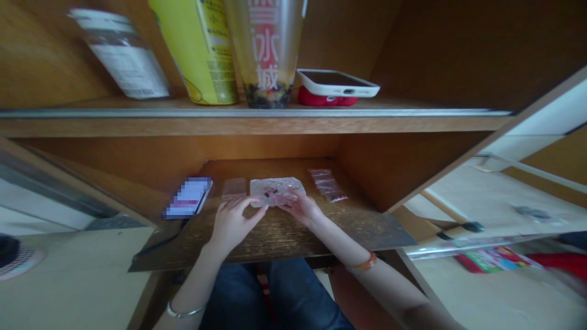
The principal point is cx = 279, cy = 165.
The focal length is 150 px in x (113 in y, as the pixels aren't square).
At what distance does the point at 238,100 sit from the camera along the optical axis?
20.8 cm

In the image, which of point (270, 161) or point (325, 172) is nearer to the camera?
point (325, 172)

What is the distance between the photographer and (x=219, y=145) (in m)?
0.555

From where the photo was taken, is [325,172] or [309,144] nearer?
[325,172]

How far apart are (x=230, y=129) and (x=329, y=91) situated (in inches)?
4.62

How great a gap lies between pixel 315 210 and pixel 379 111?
25.5 centimetres

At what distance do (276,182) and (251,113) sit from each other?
0.380m

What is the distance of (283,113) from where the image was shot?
0.516 ft

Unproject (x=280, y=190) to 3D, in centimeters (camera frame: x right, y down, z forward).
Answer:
(0.2, 10.5, 46.7)

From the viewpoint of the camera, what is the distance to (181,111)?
0.483ft

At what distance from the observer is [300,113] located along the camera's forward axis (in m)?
0.160

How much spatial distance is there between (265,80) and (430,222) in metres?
0.675

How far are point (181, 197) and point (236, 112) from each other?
1.289ft

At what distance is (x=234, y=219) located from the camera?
0.258 m

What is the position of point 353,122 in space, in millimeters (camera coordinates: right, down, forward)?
(82, -65, 165)

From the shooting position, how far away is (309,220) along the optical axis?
306 mm

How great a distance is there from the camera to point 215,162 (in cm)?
61.3

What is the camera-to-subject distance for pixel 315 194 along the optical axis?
460mm

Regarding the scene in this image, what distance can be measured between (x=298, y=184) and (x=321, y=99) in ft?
1.170

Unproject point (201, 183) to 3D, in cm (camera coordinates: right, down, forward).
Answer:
(-23.8, 7.0, 44.1)
